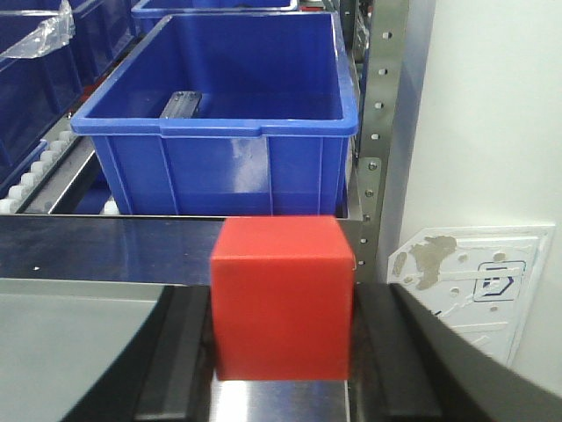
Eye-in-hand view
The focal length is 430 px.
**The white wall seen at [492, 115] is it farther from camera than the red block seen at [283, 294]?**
yes

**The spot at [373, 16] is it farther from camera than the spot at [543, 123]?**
no

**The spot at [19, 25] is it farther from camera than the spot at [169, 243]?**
yes

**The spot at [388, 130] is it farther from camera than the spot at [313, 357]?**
yes

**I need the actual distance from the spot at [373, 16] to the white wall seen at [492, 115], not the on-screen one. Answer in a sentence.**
The 3D distance between the spot at [373, 16] and the white wall seen at [492, 115] comes to 29.0 cm.

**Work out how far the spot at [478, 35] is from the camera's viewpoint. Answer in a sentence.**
The spot at [478, 35] appears at a camera distance of 68.7 cm.

